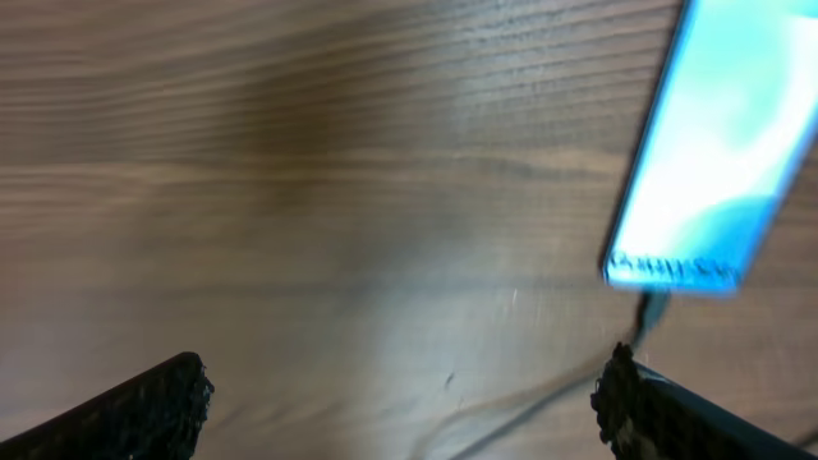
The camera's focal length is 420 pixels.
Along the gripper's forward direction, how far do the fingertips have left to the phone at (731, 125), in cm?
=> About 12 cm.
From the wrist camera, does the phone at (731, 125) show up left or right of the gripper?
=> Right.
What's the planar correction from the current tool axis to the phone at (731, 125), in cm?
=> Right by 15 cm and up by 3 cm.
